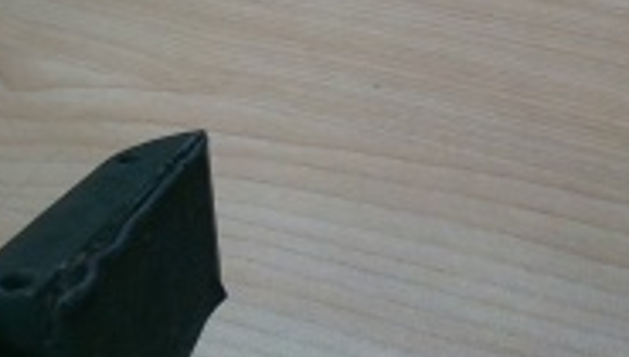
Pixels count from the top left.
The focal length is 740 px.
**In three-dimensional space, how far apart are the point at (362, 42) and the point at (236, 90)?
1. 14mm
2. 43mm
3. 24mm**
2. 43mm

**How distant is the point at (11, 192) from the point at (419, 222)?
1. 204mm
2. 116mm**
2. 116mm

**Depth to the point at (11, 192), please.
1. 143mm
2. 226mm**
2. 226mm

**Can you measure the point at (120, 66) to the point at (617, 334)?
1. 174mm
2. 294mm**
1. 174mm

